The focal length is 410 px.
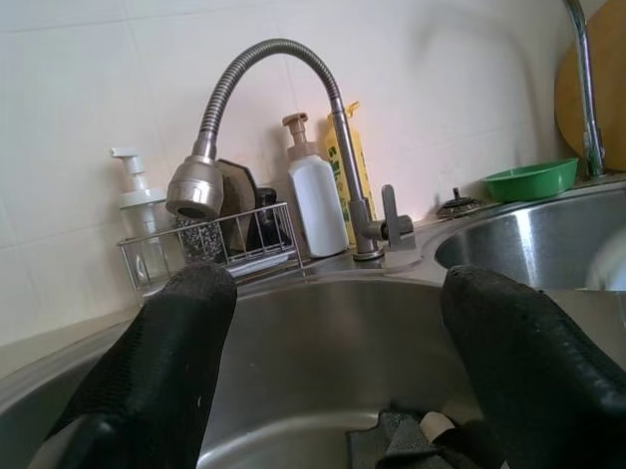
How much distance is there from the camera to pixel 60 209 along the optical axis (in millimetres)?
477

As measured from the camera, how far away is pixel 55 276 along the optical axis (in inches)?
18.86

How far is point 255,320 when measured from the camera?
449 millimetres

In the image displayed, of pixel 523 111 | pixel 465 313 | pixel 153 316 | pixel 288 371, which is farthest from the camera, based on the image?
pixel 523 111

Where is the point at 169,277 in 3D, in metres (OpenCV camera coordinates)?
(-0.166, 0.050, 0.472)

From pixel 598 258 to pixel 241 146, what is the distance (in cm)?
50.9

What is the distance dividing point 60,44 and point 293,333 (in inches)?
16.88

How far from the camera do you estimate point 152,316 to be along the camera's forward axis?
0.228 feet

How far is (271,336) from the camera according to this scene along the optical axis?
450mm

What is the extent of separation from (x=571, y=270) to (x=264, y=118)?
1.551 ft

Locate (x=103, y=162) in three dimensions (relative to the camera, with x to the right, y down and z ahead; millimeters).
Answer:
(-253, -86, 489)

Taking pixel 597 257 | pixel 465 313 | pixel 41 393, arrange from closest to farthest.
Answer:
1. pixel 465 313
2. pixel 41 393
3. pixel 597 257

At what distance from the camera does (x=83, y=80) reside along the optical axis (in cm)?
48.1

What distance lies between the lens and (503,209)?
0.580 meters

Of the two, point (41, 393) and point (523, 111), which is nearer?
point (41, 393)

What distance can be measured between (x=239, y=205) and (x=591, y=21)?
0.682 m

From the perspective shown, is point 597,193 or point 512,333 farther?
point 597,193

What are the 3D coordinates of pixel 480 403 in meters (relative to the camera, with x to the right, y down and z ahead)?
(0.034, 0.035, 0.083)

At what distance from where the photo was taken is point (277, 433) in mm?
448

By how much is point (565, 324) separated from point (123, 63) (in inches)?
21.82

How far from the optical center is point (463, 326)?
91 mm

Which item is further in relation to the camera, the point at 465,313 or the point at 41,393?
the point at 41,393

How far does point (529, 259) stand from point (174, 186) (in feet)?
1.576
